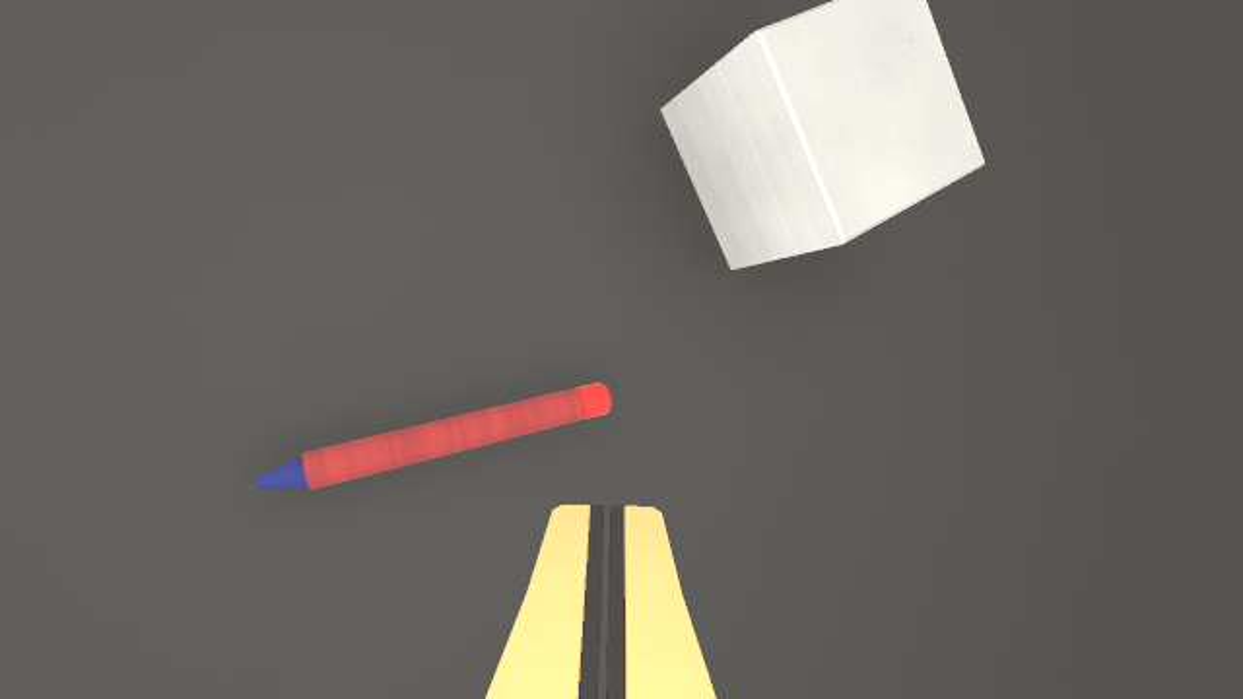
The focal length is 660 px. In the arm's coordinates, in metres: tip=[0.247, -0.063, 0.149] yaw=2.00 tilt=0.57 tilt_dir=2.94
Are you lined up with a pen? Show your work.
Pen: at (436, 439)
Where the gripper would land: (505, 448)
Offset right in the image: about -0.019 m
Offset up in the image: about 0.003 m
Image right, in the arm's axes = (cos(yaw), sin(yaw)) = (cos(2.00), sin(2.00)) = (-0.416, 0.909)
Image up, in the arm's axes = (-sin(yaw), cos(yaw)) = (-0.909, -0.416)
Move = offset right * image right + offset up * image up = -0.019 * (-0.416, 0.909) + 0.003 * (-0.909, -0.416) = (0.005, -0.019) m
Goal = tip + move = (0.247, -0.063) + (0.005, -0.019) = (0.252, -0.082) m
Length of the move = sqrt(0.005^2 + (-0.019)^2) = 0.01965 m
Lined up (within 0.02 m)? 0.01965 < 0.02, so yes
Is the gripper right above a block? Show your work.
Block: at (822, 129)
Where the gripper would land: (505, 448)
Offset right in the image: about 0.058 m
Offset up in the image: about 0.076 m
Image right, in the arm's axes = (cos(yaw), sin(yaw)) = (cos(2.00), sin(2.00)) = (-0.416, 0.909)
Image up, in the arm's axes = (-sin(yaw), cos(yaw)) = (-0.909, -0.416)
Move = offset right * image right + offset up * image up = 0.058 * (-0.416, 0.909) + 0.076 * (-0.909, -0.416) = (-0.093, 0.021) m
Goal = tip + move = (0.247, -0.063) + (-0.093, 0.021) = (0.154, -0.042) m
Length of the move = sqrt((-0.093)^2 + 0.021^2) = 0.095 m
Lined up (within 0.02 m)? 0.095 >= 0.02, so no
